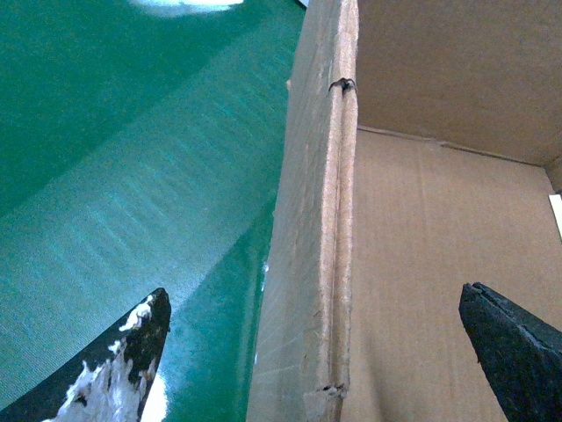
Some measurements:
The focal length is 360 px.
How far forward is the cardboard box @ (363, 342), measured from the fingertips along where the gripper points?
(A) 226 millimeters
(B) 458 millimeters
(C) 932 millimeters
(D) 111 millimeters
(D) 111 millimeters
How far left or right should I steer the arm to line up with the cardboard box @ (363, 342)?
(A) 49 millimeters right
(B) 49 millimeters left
(A) 49 millimeters right
